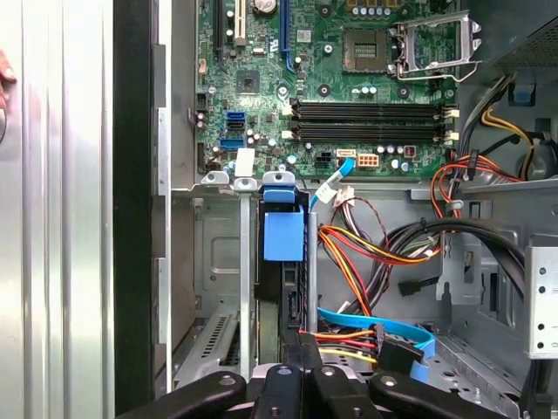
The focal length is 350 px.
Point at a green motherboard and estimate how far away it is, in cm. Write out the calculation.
Location: (297, 87)
Edge pixels: (197, 89), (454, 89)
Size in the image = 454 - 197 = 257 px
Actual size ~ 24.7 cm
Depth = focal length * actual size / size in the image = 350 * 24.7 / 257 = 33.6 cm
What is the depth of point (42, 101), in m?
0.34
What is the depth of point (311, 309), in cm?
20.0
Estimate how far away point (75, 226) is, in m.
0.35
